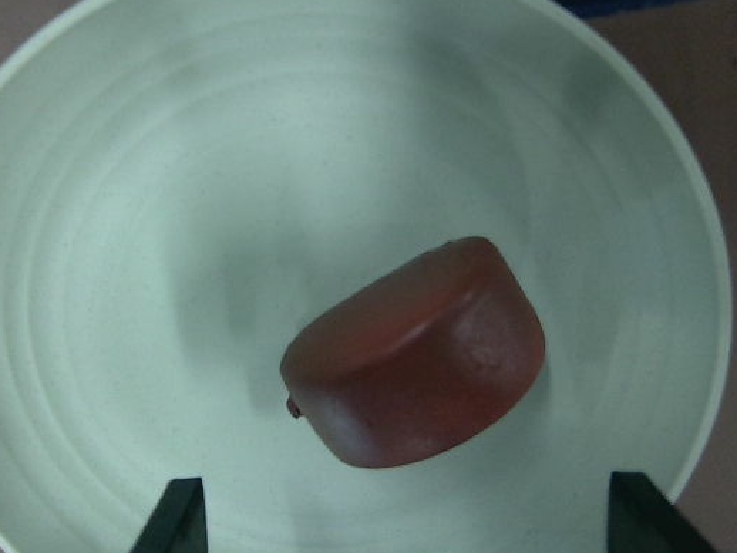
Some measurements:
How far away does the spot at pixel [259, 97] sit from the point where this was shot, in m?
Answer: Maybe 0.16 m.
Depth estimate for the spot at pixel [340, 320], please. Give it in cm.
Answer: It's roughly 16 cm from the lens.
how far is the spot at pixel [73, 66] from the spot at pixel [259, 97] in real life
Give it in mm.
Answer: Straight line: 42 mm.
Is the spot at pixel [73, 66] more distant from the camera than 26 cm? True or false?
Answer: False.
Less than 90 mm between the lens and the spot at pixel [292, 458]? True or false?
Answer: False.
